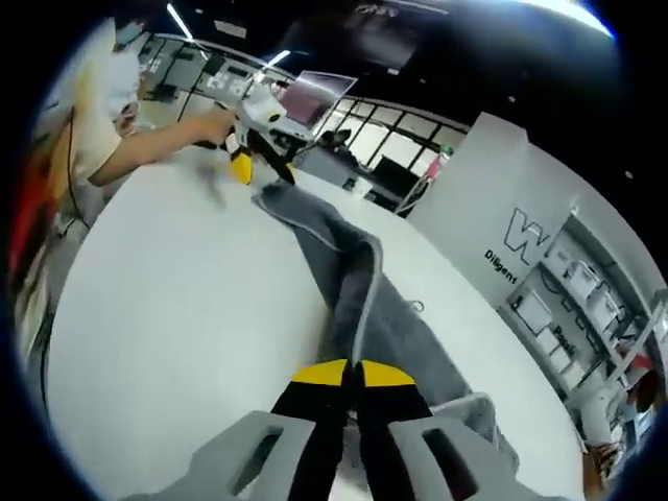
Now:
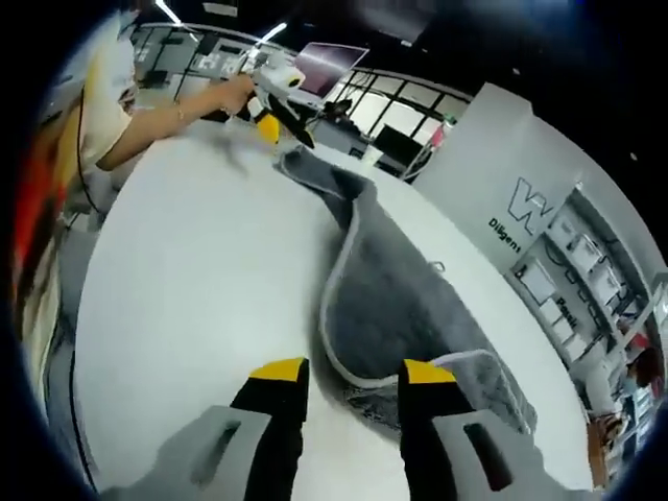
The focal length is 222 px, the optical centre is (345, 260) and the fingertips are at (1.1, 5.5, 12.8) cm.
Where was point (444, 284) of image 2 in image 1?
[420, 325]
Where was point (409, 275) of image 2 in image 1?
[384, 317]
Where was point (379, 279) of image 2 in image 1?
[357, 323]
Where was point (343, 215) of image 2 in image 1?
[316, 252]
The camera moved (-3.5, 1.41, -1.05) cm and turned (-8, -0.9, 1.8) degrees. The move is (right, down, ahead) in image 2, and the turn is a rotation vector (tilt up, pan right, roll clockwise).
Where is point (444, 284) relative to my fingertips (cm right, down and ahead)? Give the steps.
In image 1: (420, 325)
Lens distortion: too large to triangulate
Depth by eye ≈ 33.4 cm
Right of the camera ≈ 16.0 cm
Down from the camera ≈ 3.9 cm
From the fingertips = (right, down, depth) - fingertips = (16.0, 3.9, 33.4) - (1.1, 5.5, 12.8) = (14.9, -1.6, 20.6) cm
Would the fingertips close on that exact spot? no
